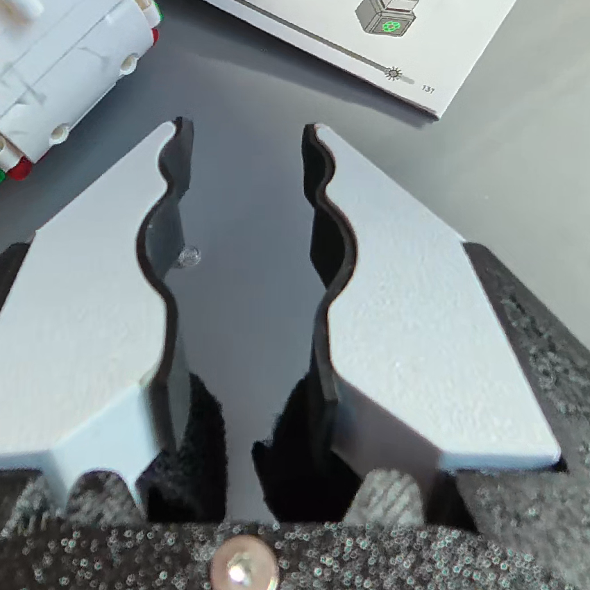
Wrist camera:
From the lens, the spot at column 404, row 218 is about 101 mm away.
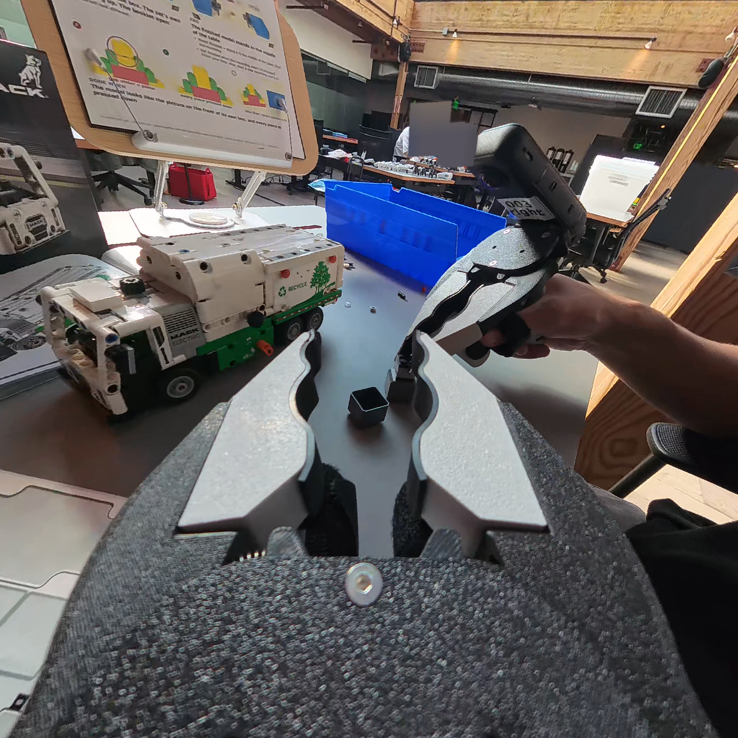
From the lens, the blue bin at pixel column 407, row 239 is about 502 mm away.
